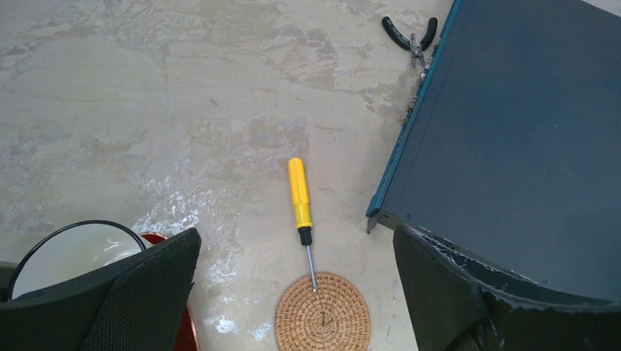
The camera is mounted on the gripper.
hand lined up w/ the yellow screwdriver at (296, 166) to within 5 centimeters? Nope
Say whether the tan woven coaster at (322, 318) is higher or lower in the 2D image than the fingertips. The tan woven coaster at (322, 318) is lower in the 2D image.
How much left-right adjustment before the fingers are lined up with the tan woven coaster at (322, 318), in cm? It's 1.5 centimeters to the right.
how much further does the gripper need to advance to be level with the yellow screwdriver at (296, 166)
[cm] 16.9 centimeters along the approach axis.
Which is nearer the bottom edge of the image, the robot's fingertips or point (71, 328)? Point (71, 328) is nearer the bottom of the image than the robot's fingertips.
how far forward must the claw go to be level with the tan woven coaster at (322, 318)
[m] Still 0.028 meters.
